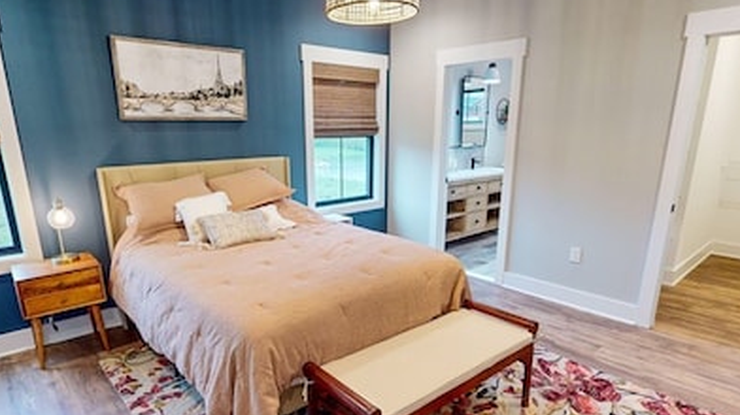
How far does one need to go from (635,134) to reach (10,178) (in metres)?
4.19

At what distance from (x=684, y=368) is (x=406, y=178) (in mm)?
2977

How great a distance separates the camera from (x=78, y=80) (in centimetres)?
296

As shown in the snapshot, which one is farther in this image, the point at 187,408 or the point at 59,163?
the point at 59,163

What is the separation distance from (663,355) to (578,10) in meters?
2.51

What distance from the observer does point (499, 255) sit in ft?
13.7

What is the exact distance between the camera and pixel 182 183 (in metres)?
3.24

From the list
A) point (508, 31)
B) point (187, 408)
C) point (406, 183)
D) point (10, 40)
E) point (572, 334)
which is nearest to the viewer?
point (187, 408)

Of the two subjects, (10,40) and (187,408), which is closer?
(187,408)

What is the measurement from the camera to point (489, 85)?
661 centimetres

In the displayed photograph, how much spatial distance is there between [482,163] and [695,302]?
3.51 m

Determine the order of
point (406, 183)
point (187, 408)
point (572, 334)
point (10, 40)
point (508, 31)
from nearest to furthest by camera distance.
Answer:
point (187, 408) → point (10, 40) → point (572, 334) → point (508, 31) → point (406, 183)

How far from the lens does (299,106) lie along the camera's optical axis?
416cm

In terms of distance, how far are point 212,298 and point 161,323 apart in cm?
49

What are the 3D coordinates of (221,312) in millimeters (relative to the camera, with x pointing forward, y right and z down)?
(1881, -655, 466)

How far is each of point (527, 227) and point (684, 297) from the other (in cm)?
153

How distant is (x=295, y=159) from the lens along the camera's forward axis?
421 cm

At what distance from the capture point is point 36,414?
2.16m

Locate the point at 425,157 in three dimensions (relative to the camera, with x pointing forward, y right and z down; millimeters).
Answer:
(4696, 564, -494)

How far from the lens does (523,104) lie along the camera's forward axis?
12.6 feet

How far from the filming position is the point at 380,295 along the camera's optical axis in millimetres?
2158

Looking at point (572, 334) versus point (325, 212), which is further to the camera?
point (325, 212)

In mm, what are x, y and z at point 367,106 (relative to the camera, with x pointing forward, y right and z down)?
(4763, -45, -1031)
